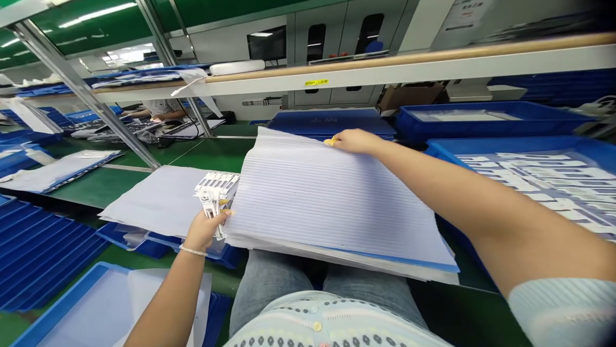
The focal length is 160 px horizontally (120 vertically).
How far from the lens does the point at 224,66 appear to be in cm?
39.0

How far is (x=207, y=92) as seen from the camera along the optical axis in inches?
16.10

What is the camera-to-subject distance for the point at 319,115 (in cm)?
84.9

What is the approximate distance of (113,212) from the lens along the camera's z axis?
0.459m

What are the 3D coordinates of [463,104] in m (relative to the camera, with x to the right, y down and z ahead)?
(0.884, -0.545, 1.269)

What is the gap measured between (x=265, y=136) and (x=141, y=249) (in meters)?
1.195

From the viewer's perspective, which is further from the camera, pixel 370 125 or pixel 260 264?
pixel 370 125

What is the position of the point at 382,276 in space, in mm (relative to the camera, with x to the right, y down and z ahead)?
(190, 374, 519)

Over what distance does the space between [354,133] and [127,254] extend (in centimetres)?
175.7

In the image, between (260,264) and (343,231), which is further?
(260,264)

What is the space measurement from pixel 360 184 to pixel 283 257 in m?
0.445

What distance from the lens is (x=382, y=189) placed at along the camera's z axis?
403mm

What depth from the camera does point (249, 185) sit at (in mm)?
347

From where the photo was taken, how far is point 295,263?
56.5 centimetres

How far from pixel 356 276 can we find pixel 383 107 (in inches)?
56.32

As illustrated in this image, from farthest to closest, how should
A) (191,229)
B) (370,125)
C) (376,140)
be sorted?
(370,125) > (376,140) > (191,229)

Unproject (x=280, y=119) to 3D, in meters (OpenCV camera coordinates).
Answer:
(-0.147, -0.366, 0.817)

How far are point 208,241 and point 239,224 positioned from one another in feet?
0.240

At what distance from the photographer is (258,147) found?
0.388 m

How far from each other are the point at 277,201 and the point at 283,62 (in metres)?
1.658

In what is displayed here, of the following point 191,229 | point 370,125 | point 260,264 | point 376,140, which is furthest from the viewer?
point 370,125

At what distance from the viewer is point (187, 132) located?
1.146m
